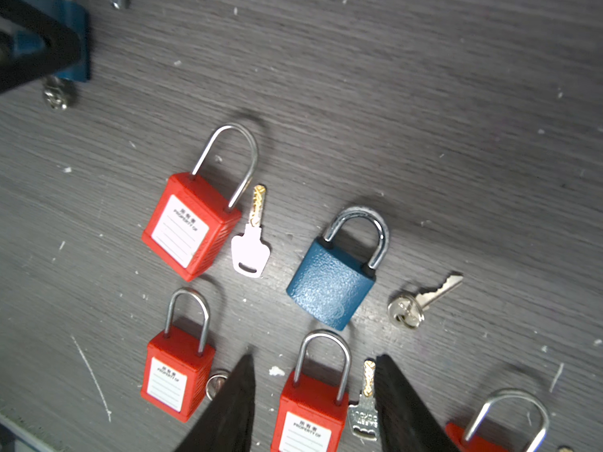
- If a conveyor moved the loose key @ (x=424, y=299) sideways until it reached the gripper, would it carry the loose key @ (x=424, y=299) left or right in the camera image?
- left
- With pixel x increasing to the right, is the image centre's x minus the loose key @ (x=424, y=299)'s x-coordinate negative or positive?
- negative
